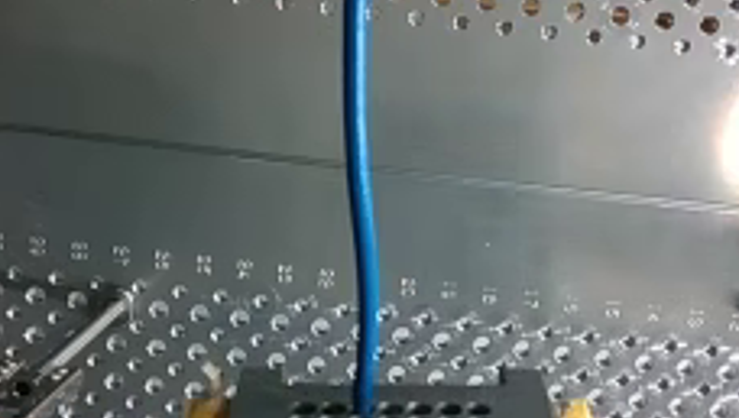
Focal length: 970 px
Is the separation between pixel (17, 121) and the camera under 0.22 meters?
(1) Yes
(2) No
2
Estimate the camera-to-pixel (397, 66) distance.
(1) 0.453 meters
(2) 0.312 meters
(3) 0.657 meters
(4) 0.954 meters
1
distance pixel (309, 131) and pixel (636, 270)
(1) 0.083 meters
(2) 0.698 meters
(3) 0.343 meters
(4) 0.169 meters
4
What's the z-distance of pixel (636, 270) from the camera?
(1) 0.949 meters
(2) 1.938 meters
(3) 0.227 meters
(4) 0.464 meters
4
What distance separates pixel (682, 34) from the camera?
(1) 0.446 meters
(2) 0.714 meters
1
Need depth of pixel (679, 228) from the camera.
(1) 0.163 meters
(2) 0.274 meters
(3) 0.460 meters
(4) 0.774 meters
3
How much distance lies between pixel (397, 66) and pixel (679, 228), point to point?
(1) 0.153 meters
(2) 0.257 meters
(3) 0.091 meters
1
